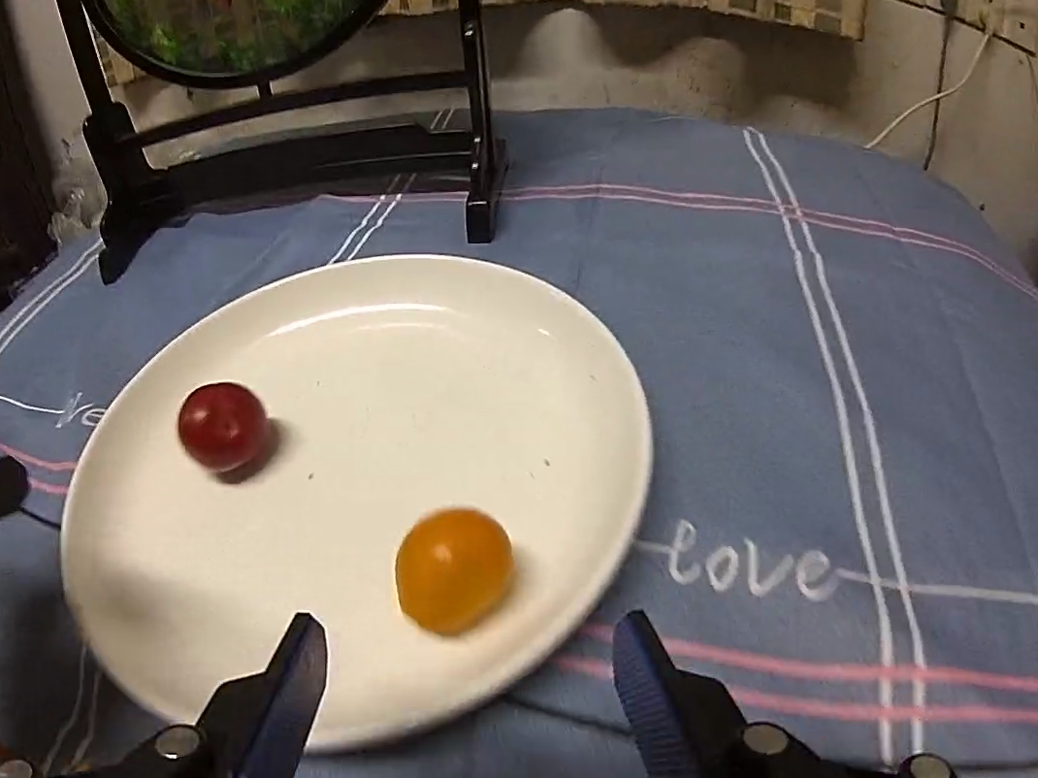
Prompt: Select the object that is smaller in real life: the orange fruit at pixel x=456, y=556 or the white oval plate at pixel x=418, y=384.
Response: The orange fruit.

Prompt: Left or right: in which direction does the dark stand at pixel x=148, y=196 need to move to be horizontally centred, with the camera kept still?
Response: Right.

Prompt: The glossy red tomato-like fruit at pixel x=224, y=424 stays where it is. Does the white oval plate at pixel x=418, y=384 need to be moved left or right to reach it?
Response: Left.

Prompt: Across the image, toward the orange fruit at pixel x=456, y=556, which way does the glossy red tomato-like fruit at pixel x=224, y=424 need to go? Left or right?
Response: Right.

